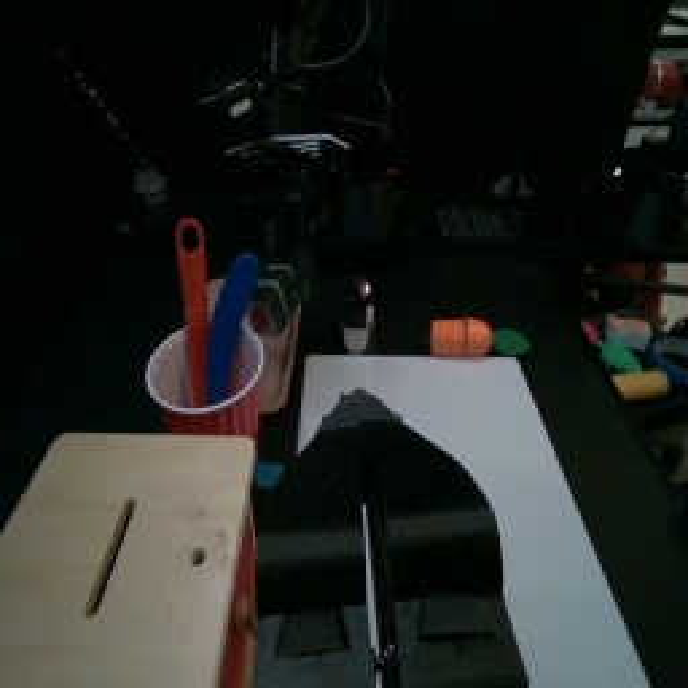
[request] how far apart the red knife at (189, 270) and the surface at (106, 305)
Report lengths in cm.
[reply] 32.9
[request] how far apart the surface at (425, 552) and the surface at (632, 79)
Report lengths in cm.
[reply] 88.2
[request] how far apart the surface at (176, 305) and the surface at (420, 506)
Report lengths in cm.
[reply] 60.3
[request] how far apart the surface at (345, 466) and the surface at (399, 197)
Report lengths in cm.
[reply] 76.3
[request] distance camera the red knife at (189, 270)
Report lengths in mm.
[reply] 369
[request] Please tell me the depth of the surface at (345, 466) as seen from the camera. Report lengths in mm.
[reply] 101
